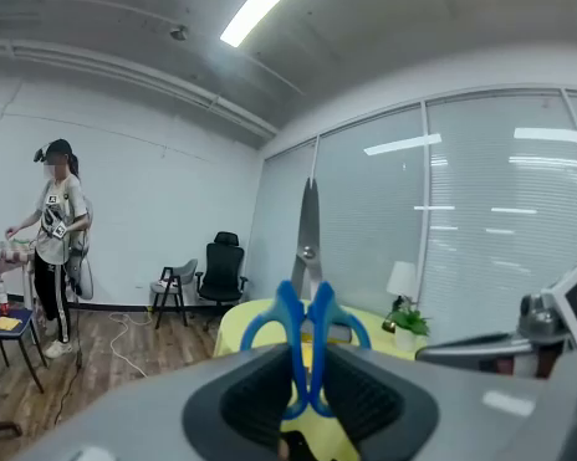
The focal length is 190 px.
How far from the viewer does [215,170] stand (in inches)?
101.91

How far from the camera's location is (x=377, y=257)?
4.024 ft

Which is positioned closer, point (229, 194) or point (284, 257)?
point (284, 257)

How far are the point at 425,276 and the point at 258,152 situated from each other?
2.897 m

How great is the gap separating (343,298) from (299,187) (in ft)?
4.146

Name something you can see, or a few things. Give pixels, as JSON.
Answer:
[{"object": "scissors", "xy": [307, 326]}]

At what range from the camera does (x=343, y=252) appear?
144.7 cm

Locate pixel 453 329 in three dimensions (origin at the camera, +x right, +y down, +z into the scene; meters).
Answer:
(0.934, 0.546, 0.747)

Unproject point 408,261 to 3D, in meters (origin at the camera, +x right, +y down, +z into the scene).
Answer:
(0.768, 0.188, 1.055)

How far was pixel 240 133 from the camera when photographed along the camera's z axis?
2.819 m

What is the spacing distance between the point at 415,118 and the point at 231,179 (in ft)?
7.807

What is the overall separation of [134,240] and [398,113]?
3.045 meters

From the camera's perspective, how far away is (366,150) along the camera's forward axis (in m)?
1.476

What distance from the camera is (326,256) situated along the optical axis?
157.4 cm

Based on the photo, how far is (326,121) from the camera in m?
1.915

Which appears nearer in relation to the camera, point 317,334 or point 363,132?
point 317,334

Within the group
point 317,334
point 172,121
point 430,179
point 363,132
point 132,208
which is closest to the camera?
point 317,334

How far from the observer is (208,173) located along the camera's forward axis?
252.1 cm
